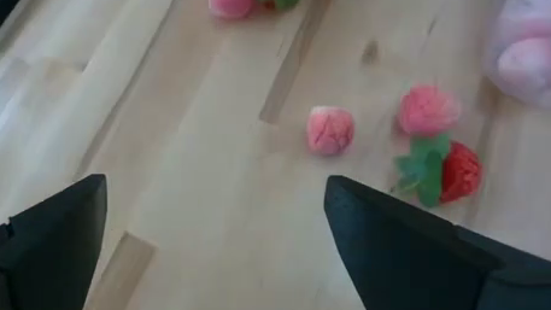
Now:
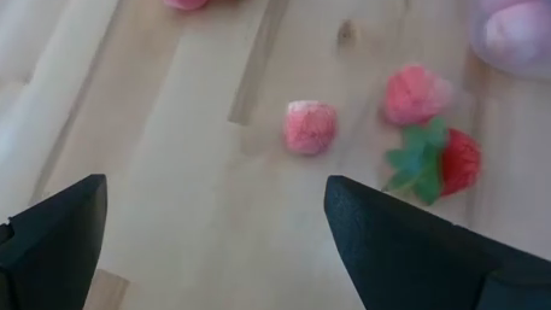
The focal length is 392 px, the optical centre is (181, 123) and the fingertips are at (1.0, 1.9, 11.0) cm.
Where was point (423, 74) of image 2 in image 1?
[437, 92]
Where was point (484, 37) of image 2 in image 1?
[498, 66]
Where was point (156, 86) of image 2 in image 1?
[196, 83]
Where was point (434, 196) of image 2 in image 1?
[435, 199]
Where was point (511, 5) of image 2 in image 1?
[527, 39]
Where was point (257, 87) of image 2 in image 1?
[286, 92]
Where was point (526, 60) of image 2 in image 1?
[535, 89]
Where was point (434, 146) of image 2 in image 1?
[440, 156]
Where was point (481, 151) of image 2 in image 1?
[482, 164]
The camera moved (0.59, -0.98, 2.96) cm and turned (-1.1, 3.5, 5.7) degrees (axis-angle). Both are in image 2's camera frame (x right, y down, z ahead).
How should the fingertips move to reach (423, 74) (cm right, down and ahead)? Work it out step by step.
Same point in image 1: (437, 92)
Lens distortion: small
With the camera's turn undone = (437, 92) rotated by (1.1, -3.5, -5.7) degrees = (400, 62)
Parallax in x = 400 − 423 = -23 px
Pixels from centre = 400 − 181 = 219 px
Depth = (focal length × move right − pixels from centre × move ahead) ÷ parallax = (392 × 0.59 − 219 × 2.96) ÷ (-23) = (231.28 − 648.24) ÷ (-23) = -416.96 ÷ (-23) = 18.1 cm
Right of the camera = (x − centre x) × depth ÷ focal length = (423 − 181) × 18.1 ÷ 392 = 11.2 cm
Down from the camera = (y − centre y) × depth ÷ focal length = (74 − 123) × 18.1 ÷ 392 = -2.3 cm
From the fingertips = (right, down, depth) − fingertips = (11.2, -2.3, 18.1) − (1.0, 1.9, 11.0) = (10.2, -4.2, 7.1) cm
Between the fingers? no
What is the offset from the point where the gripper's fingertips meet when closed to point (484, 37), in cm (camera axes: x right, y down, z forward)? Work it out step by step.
Same point in image 1: (498, 66)
Lens distortion: small
With the camera's turn undone = (498, 66) rotated by (1.1, -3.5, -5.7) degrees = (454, 32)
Parallax in x = 454 − 484 = -30 px
Pixels from centre = 454 − 181 = 273 px
Depth = (focal length × move right − pixels from centre × move ahead) ÷ parallax = (392 × 0.59 − 273 × 2.96) ÷ (-30) = (231.28 − 808.08) ÷ (-30) = -576.8 ÷ (-30) = 19.2 cm
Right of the camera ≈ 15.0 cm
Down from the camera ≈ -4.2 cm
From the fingertips = (right, down, depth) − fingertips = (15.0, -4.2, 19.2) − (1.0, 1.9, 11.0) = (14.0, -6.1, 8.2) cm
Between the fingers? no
